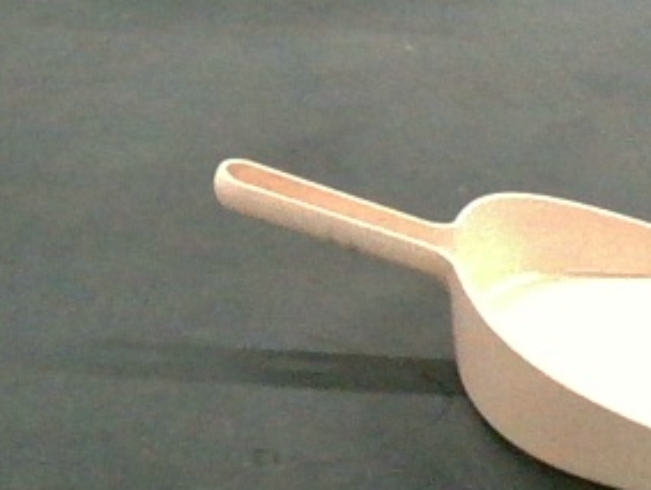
the point at (481,51) depth (from camera):
109.9 cm
lens-to-scoop @ (585,339) distance:
51.0 cm
proximity winner the point at (12,486) vs the point at (642,118):
the point at (12,486)
the point at (484,348) distance from lens:
41.5 cm
the point at (132,254) depth estimate:
59.7 cm
front-most of the point at (258,445), the point at (491,210):
the point at (258,445)
straight-line distance the point at (12,486) to the scoop @ (585,339):
31.1 cm
